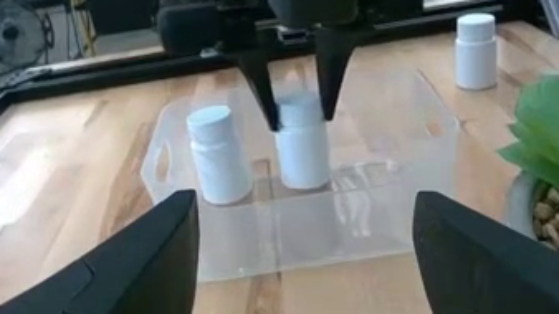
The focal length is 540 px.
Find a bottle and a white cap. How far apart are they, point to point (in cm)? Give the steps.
Bottle: pixel (224, 166), depth ≈ 42.6 cm
White cap: pixel (300, 104), depth ≈ 41.1 cm
Difference in the image plane ≈ 7.6 cm
Depth difference = 42.6 − 41.1 = 1.5 cm
Total distance = √(difference in the image plane² + depth difference²) = √(7.6² + 1.5²) = 7.7 cm
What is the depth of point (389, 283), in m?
0.34
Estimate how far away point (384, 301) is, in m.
0.33
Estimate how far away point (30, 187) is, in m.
0.56
